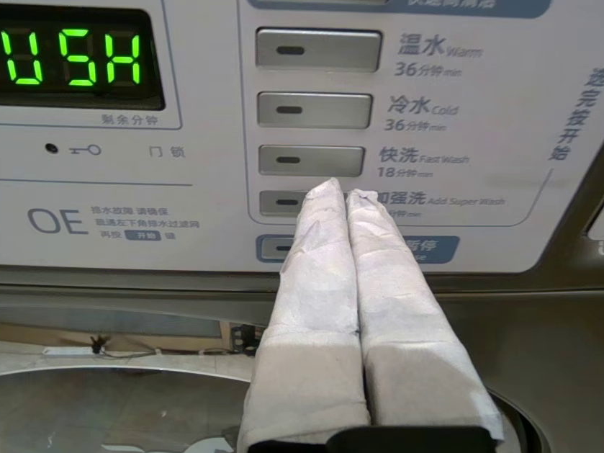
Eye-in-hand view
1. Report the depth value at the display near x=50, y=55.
11.1 centimetres
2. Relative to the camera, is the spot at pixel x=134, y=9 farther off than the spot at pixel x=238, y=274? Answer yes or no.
no
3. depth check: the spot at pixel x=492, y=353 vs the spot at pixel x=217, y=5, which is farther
the spot at pixel x=492, y=353
